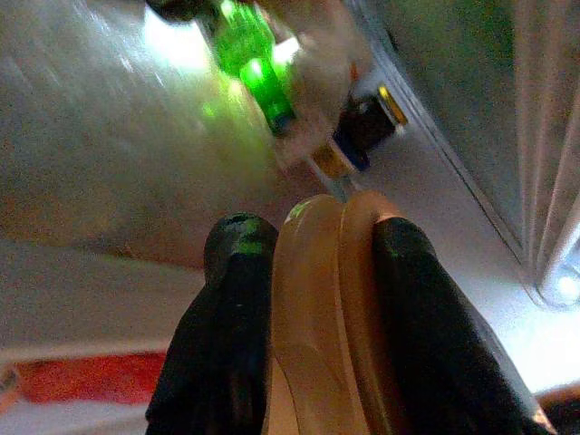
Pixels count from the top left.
Tell me the distance between the camera and the tan container at column 321, row 308.
approximately 7.4 centimetres
Checking: how far is the point at column 317, row 403 from my camera right now?
approximately 7.0 centimetres
Can you tell if the point at column 545, row 395 is more than 28 centimetres away from the camera?
yep
